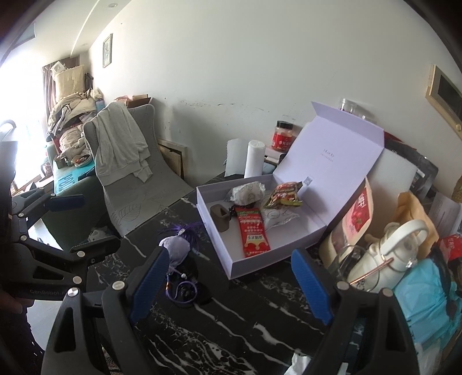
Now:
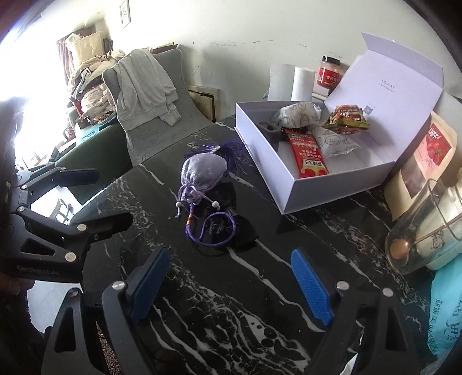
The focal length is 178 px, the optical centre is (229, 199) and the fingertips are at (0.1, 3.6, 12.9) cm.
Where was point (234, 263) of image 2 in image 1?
[198, 312]
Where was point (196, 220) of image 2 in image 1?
[171, 285]
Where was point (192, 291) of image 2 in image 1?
[174, 330]
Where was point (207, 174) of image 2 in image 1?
[176, 255]
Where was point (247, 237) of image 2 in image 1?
[205, 297]
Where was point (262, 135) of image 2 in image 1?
[214, 224]
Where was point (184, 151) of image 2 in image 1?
[158, 228]
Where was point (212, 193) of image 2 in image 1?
[181, 267]
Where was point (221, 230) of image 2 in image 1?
[188, 294]
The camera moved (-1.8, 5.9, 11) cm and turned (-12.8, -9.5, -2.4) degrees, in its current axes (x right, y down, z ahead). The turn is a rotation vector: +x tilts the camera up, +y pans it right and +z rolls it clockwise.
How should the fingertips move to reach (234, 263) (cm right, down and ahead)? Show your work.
In image 1: (198, 312)
Lens distortion: too large to triangulate
Depth by eye: about 18.0 cm
Right of the camera: about 0.5 cm
Down from the camera: about 6.8 cm
From the fingertips = (right, down, depth) - fingertips = (0.5, 6.8, 18.0) - (0.1, 3.6, 12.9) = (0.4, 3.2, 5.1) cm
Would the fingertips close on that exact spot? no
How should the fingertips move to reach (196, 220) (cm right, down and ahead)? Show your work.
In image 1: (171, 285)
Lens distortion: too large to triangulate
Depth by eye: about 21.5 cm
Right of the camera = (x - centre x) * depth / focal length = (196 - 229) * 21.5 / 178 = -4.0 cm
Down from the camera = (y - centre y) * depth / focal length = (220 - 199) * 21.5 / 178 = 2.5 cm
From the fingertips = (right, down, depth) - fingertips = (-4.0, 2.5, 21.5) - (0.1, 3.6, 12.9) = (-4.1, -1.1, 8.6) cm
Would the fingertips close on that exact spot? no
